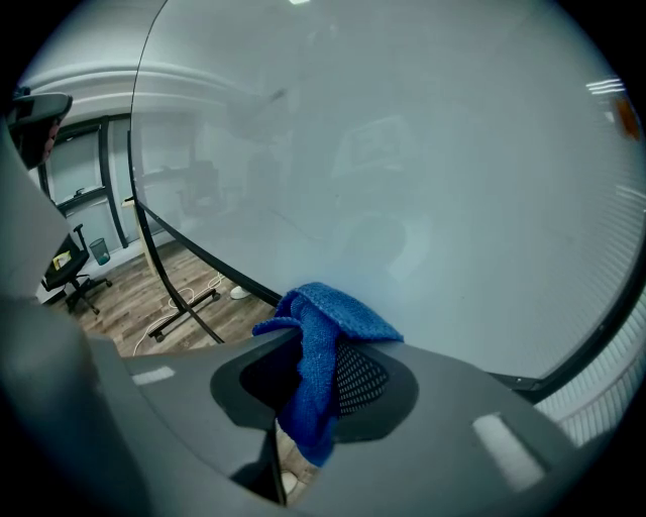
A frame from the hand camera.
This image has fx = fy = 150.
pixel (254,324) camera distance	848 mm.
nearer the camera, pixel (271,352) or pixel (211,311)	Pixel (271,352).
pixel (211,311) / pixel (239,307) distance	197 mm.
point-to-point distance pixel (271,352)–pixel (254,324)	947 mm.
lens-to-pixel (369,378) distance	61 mm.
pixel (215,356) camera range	54 mm.
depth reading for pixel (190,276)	1075 mm.
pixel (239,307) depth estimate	928 mm.
